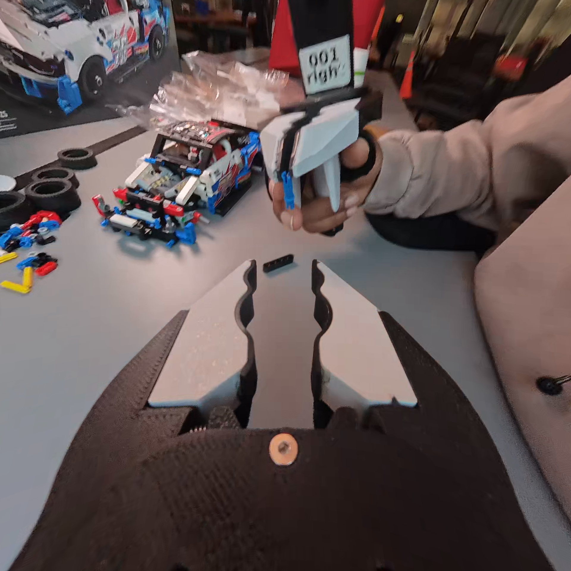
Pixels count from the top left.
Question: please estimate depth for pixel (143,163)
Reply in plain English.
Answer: Seen from the camera, pixel (143,163) lies at a depth of 28.5cm.

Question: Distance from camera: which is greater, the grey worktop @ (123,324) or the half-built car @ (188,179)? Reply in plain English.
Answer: Of the two, the grey worktop @ (123,324) and the half-built car @ (188,179), the farther is the half-built car.

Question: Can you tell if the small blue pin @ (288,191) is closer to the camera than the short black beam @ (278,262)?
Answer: yes

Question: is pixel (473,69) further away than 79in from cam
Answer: yes

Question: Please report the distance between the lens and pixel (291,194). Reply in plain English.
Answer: Pixel (291,194) lies at roughly 12.8cm from the camera.

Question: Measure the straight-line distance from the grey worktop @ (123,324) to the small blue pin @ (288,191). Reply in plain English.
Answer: The grey worktop @ (123,324) and the small blue pin @ (288,191) sit about 17.2cm from each other.

